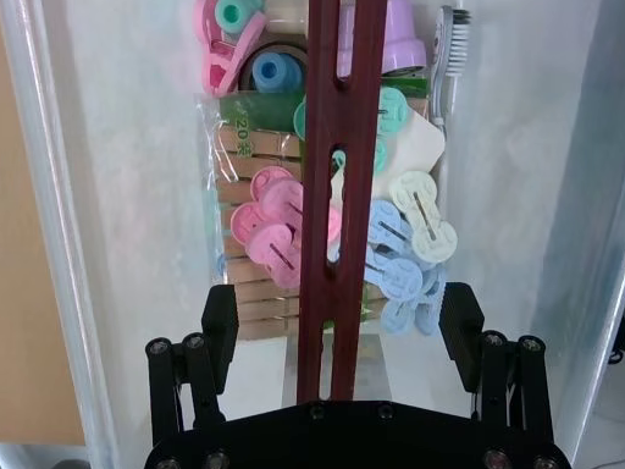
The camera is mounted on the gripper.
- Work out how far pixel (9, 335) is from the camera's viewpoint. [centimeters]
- ~39.7 centimeters
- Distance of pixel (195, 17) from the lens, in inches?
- ~9.8 inches
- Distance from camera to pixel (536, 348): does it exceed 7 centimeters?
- yes
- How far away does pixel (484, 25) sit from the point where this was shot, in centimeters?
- ~26.1 centimeters
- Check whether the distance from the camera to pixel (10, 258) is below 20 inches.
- yes
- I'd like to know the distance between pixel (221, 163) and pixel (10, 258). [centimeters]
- ~22.1 centimeters
